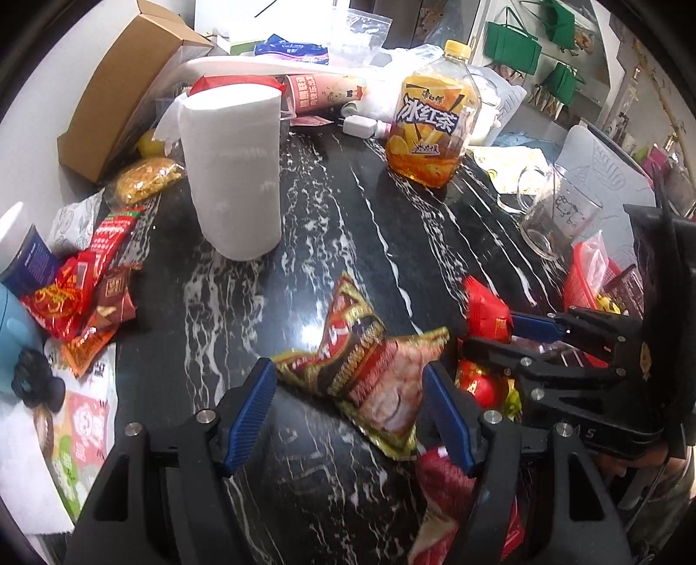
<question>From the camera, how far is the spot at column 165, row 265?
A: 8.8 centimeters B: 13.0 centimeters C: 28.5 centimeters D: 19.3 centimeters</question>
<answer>D</answer>
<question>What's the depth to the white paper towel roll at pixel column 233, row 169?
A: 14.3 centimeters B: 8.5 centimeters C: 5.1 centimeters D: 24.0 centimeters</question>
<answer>A</answer>
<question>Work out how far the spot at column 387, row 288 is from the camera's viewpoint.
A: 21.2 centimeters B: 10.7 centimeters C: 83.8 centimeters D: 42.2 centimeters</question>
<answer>A</answer>
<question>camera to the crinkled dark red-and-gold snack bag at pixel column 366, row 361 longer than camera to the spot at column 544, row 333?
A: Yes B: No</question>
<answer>B</answer>
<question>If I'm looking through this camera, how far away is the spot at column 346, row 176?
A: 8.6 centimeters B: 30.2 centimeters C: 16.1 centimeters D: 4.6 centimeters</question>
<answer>B</answer>
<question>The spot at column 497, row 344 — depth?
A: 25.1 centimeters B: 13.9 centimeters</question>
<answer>B</answer>
